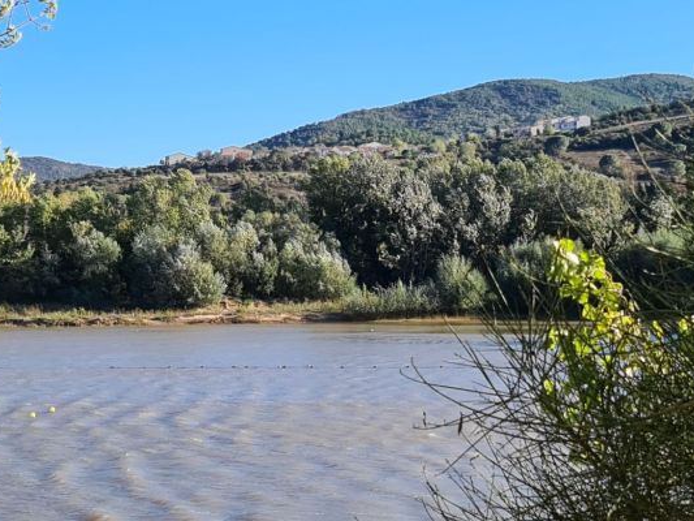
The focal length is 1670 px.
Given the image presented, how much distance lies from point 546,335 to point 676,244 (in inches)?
15.6

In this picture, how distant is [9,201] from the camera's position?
561cm

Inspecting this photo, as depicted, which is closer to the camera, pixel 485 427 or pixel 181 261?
pixel 485 427

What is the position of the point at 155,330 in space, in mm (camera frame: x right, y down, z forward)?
(-4314, 1579, 38066)

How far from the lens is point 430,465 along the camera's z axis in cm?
1314

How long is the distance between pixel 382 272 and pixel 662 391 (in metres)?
40.5

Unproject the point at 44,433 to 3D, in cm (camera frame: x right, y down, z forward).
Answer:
(-294, 169, 1649)

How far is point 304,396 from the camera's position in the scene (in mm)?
20158

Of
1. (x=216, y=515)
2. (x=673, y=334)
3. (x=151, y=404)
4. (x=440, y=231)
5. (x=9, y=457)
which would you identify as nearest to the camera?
(x=673, y=334)

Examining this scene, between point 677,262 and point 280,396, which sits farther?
point 280,396

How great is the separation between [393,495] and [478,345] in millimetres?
12667

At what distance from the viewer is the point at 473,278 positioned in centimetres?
395

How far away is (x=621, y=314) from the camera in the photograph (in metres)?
4.03

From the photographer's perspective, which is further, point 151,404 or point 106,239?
point 106,239

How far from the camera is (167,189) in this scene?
50.6 m

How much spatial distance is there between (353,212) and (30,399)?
25579 mm

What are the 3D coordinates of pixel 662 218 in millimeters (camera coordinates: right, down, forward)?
(748, -100, 3925)

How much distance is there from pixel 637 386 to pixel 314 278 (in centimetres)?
3899

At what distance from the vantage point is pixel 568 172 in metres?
43.2

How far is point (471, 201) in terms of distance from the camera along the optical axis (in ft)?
137

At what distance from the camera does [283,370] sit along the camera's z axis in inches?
967

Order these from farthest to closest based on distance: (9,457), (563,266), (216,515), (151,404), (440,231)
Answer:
1. (440,231)
2. (151,404)
3. (9,457)
4. (216,515)
5. (563,266)

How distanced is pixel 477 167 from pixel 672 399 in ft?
132
